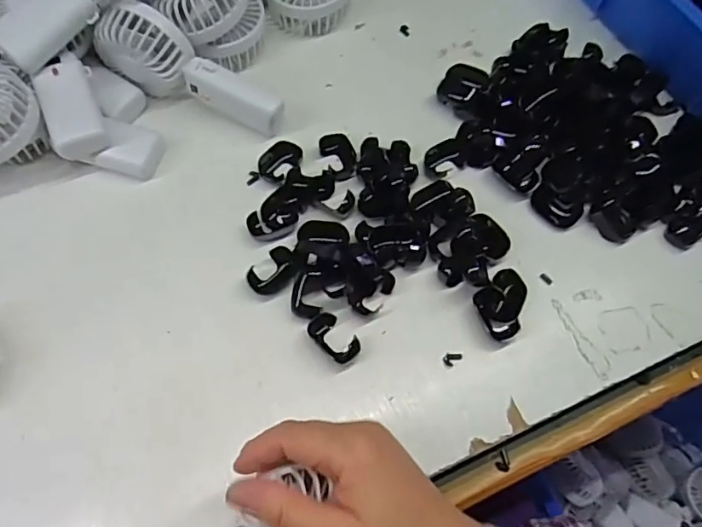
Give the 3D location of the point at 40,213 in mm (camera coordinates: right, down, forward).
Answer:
(-274, -44, 452)

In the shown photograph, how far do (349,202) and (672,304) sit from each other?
0.914 ft

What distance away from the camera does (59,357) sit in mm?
399

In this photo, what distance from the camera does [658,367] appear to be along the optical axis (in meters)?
0.45

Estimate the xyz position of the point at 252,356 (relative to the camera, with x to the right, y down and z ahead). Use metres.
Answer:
(-0.076, 0.071, 0.402)

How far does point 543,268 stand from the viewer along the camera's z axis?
45.6 centimetres

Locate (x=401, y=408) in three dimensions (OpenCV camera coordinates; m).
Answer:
(0.037, 0.108, 0.399)

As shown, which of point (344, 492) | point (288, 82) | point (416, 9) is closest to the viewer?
point (344, 492)

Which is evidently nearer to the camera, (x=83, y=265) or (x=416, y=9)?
(x=83, y=265)

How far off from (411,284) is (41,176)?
34.8cm

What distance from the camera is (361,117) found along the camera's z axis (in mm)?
521

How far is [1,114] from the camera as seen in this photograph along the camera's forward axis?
0.40 meters

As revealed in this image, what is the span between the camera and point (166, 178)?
1.550ft

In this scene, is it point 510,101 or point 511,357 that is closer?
point 511,357

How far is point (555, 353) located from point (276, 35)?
16.35 inches

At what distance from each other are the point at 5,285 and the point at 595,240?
50.3cm

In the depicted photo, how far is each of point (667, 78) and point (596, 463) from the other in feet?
1.92

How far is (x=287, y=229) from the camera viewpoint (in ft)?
1.49

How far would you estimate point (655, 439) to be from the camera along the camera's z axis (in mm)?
953

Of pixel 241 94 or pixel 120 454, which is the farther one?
pixel 241 94

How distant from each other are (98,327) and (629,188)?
460mm

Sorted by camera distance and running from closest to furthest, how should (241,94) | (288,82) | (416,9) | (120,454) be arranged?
1. (120,454)
2. (241,94)
3. (288,82)
4. (416,9)

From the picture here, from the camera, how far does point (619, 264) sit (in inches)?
18.29
